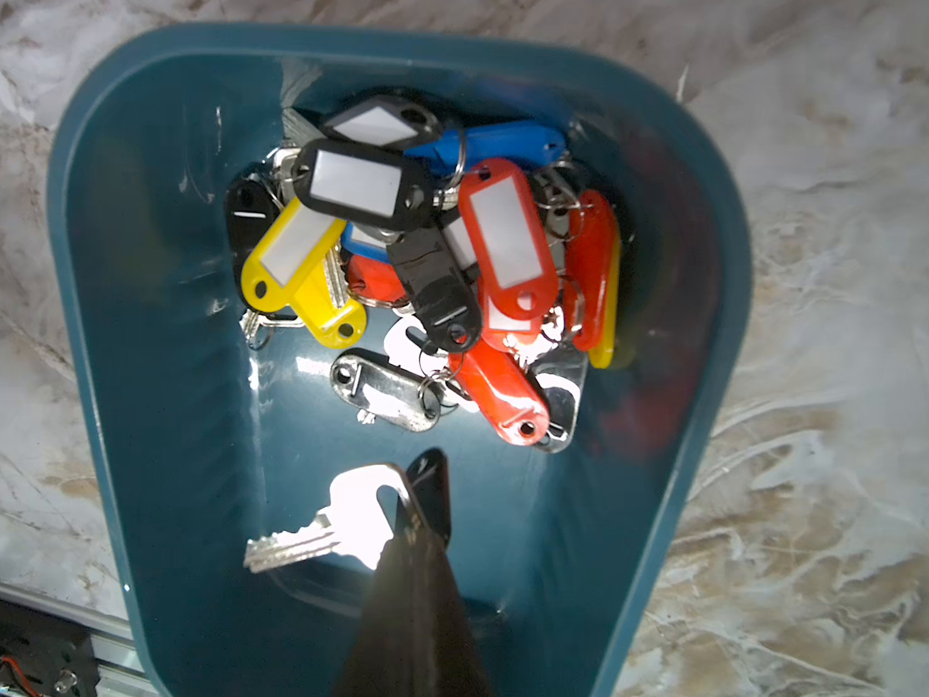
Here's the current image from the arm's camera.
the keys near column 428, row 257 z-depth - 6 inches.
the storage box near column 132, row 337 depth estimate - 5 inches.
